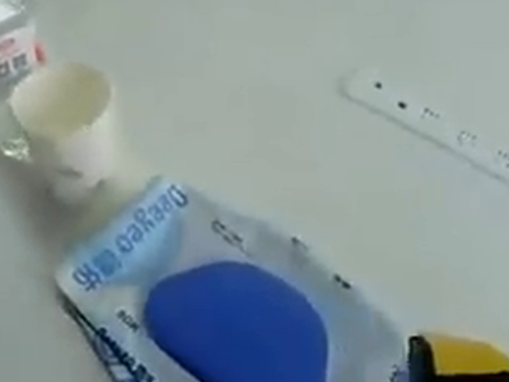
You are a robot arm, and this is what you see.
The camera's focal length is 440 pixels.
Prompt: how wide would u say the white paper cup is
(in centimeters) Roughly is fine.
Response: roughly 6 centimeters

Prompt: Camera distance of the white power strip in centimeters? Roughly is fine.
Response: roughly 41 centimeters

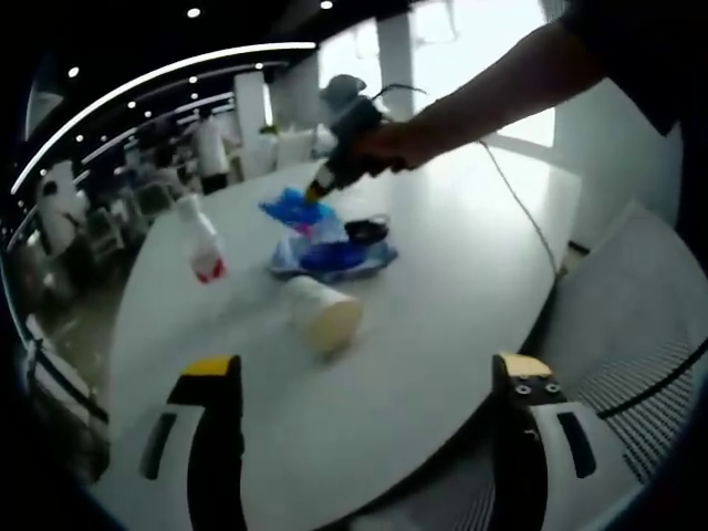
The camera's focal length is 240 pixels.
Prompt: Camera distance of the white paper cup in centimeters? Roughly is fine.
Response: roughly 22 centimeters

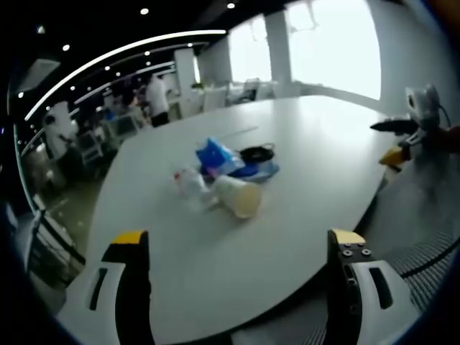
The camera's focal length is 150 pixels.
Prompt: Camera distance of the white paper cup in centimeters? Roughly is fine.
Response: roughly 25 centimeters

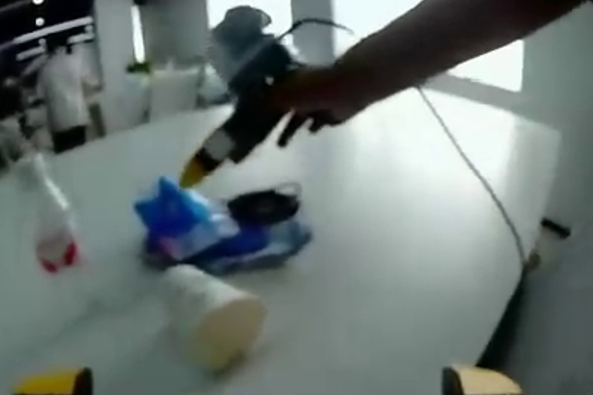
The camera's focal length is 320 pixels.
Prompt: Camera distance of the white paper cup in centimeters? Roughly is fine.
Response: roughly 23 centimeters

